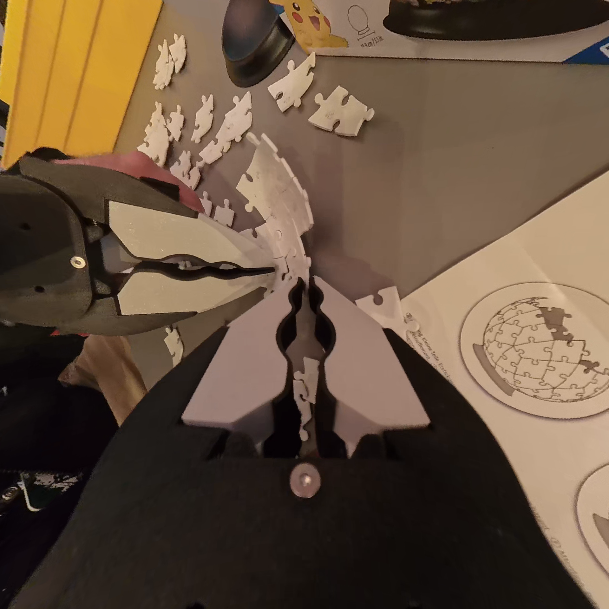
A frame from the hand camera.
Depth estimate for the surface at (166, 180), please. About 6.5 inches.
Would you say the surface at (511, 44) or the surface at (23, 491) is farther from the camera? The surface at (23, 491).
Of the surface at (562, 330) and the surface at (151, 353), which has the smaller depth? The surface at (562, 330).
Quick check: how far is the surface at (511, 44) from the surface at (23, 491)? About 17.4 inches.
How far away does the surface at (607, 486) sit from the point where this was shot? About 3.4 inches.
How much is the distance from the surface at (151, 353) to the surface at (263, 366)? About 10.3 inches.
Let me know the depth of the surface at (263, 366). About 3.1 inches.
